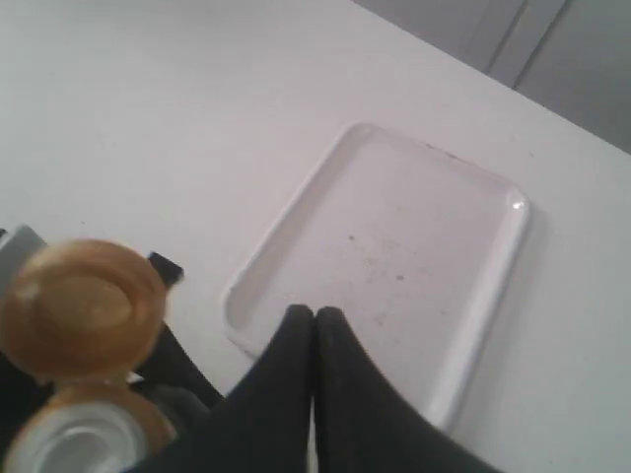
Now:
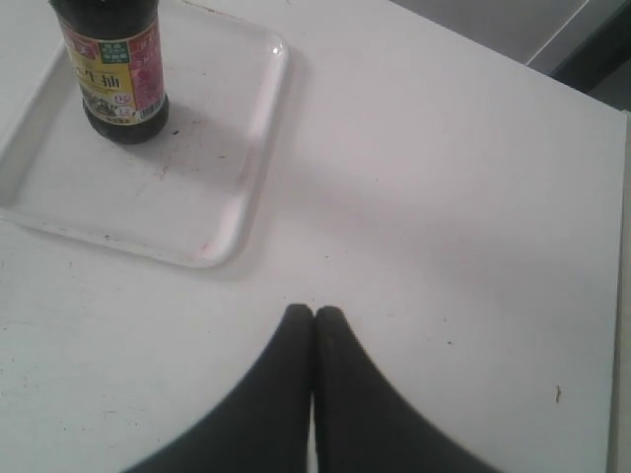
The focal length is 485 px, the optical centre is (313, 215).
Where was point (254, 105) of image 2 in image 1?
[485, 262]
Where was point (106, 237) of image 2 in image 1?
hidden
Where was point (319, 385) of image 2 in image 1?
on the gripper
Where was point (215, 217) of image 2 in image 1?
[429, 382]
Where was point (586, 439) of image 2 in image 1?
out of view
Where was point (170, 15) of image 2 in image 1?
[412, 155]
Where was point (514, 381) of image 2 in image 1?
out of view
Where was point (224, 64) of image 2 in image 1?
[458, 212]
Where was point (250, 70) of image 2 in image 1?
[485, 222]
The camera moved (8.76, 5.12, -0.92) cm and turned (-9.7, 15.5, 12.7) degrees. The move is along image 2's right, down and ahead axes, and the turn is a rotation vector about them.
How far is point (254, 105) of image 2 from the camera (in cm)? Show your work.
Match in image 1: (485, 262)
Lens distortion: small
Corrected for the turn = (485, 262) rotated by (9.7, -15.5, -12.7) degrees = (345, 157)
Shift in x = 345 - 254 = 91 px
Pixels from centre = 345 - 313 = 32 px
Depth = (focal length · move right - pixels from centre · move ahead) / shift = (485 · 8.76 - 32 · (-0.92)) / 91 = (4248.6 - (-29.44)) / 91 = 4278.04 / 91 = 47.0 cm
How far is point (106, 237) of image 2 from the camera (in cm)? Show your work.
Match in image 1: hidden, so can't triangulate
Depth ≈ 39.0 cm
